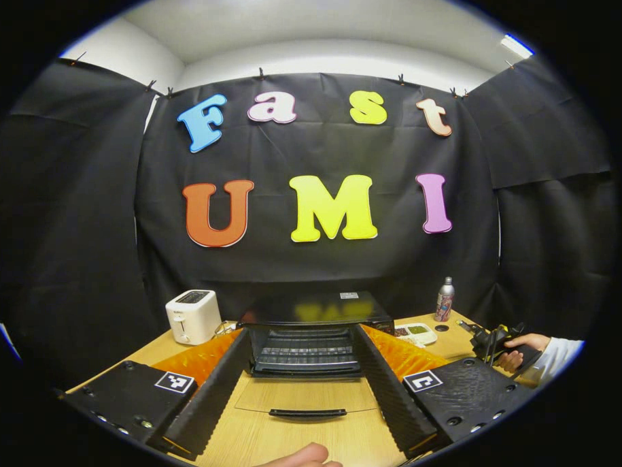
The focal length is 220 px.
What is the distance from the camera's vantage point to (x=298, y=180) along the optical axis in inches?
33.75

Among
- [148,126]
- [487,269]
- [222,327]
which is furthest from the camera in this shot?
[487,269]

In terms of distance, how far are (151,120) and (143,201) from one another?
529mm

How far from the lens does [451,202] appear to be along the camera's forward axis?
89.1 cm

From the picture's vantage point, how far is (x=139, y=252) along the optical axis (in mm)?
744

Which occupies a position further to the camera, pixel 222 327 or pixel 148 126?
pixel 148 126

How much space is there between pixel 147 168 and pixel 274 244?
745 millimetres

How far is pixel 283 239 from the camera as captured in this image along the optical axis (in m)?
0.84

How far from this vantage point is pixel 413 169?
89.6cm

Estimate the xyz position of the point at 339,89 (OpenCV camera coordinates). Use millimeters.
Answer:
(155, -837, 875)

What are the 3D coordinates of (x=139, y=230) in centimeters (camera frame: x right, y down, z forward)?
(-78.1, -1.9, 76.5)

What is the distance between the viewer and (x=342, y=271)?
2.772 feet

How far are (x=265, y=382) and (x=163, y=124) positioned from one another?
4.260ft

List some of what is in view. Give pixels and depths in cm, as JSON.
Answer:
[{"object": "white toaster", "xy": [194, 316], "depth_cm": 50.7}, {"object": "white compartment dish", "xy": [417, 333], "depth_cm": 58.1}, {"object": "black electric oven", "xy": [312, 308], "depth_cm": 48.2}, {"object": "bottle", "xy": [445, 299], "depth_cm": 60.8}]

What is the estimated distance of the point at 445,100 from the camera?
89.9 cm

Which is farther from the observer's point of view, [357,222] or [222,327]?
[357,222]

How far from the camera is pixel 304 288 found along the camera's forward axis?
0.83m

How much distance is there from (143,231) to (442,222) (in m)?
1.38
